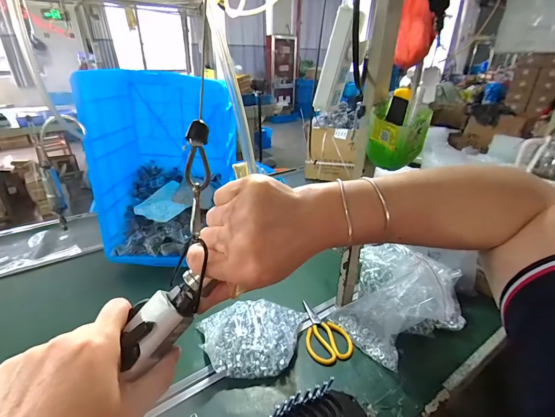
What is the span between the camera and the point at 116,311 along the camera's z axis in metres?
0.211

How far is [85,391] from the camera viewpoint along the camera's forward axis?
6.65 inches

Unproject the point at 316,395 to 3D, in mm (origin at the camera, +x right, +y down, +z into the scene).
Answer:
(73, 352, 559)

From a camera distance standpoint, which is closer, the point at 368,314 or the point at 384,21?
the point at 384,21

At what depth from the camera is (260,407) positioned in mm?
569

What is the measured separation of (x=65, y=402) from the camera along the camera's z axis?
0.162 m

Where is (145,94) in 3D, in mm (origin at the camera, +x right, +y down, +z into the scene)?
(-448, -386, 1008)

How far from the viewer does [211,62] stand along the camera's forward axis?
1.023 metres

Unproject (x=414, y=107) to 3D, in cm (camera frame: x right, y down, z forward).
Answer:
(24.9, -18.3, 54.1)

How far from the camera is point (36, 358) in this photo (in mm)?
180

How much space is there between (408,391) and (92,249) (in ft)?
3.490

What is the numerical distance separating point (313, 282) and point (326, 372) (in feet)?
0.868

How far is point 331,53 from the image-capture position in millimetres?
530

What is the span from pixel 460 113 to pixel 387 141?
1.972 m

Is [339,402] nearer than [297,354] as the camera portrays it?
Yes

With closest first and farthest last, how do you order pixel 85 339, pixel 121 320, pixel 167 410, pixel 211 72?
pixel 85 339 → pixel 121 320 → pixel 167 410 → pixel 211 72

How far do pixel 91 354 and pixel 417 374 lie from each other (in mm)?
676

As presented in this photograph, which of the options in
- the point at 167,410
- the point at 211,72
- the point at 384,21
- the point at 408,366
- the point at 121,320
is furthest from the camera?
the point at 211,72

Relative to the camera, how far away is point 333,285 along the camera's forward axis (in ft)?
2.794

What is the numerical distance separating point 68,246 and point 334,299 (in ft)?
3.025

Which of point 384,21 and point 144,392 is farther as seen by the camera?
point 384,21

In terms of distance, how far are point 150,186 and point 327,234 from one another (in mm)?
933

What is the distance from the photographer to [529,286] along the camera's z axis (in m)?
0.216
